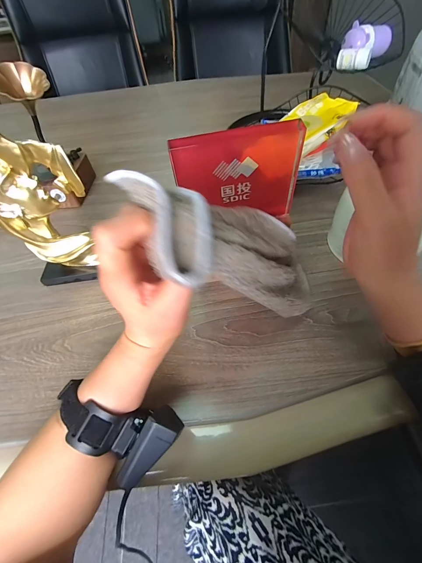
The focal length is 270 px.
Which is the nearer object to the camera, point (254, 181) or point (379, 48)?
point (254, 181)

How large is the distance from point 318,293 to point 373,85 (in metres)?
0.783

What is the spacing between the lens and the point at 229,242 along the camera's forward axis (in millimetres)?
208

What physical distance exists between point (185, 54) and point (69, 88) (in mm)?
561

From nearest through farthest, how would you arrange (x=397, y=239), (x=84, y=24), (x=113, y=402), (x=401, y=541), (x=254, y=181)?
(x=397, y=239), (x=113, y=402), (x=254, y=181), (x=401, y=541), (x=84, y=24)

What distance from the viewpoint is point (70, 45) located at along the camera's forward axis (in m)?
1.146

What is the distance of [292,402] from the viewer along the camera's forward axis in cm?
28.3

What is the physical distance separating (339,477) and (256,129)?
1082 millimetres

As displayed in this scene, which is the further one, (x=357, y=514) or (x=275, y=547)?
(x=357, y=514)

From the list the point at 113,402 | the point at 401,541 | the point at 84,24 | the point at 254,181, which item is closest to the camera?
the point at 113,402

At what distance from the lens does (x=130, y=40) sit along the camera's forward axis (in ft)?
3.654

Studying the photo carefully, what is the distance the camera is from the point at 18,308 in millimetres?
389

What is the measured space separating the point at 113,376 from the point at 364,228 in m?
0.234

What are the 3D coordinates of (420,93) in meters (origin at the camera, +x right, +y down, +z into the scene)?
(0.326, -0.293, 0.414)

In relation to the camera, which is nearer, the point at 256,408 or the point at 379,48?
the point at 256,408

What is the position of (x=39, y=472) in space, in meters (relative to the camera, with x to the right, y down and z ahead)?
(-0.138, 0.154, 0.214)

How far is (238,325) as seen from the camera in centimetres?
33.5

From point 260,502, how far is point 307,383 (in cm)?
18.5

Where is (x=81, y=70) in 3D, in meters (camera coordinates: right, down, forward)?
(-0.588, -0.959, 1.212)

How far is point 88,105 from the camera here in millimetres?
875

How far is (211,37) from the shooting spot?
1.198 metres

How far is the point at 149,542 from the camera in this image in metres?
0.813

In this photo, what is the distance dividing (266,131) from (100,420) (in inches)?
11.36
